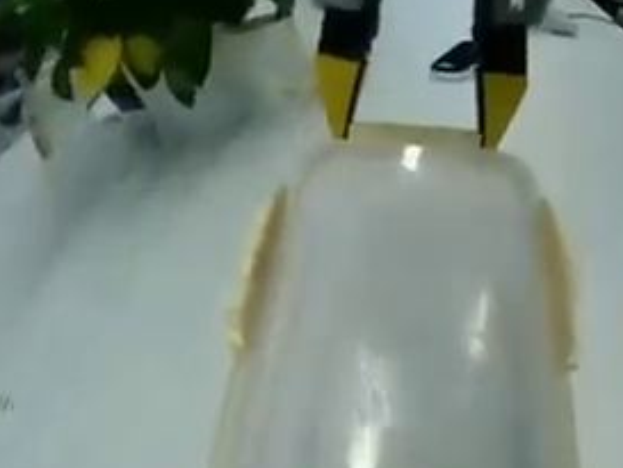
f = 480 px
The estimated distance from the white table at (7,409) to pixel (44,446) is 68 millimeters.
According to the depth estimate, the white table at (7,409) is 303 millimeters from the camera.
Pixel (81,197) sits 536 millimeters from the camera.
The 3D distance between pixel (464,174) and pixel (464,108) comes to 316 millimeters.
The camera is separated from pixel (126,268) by 388 millimeters.
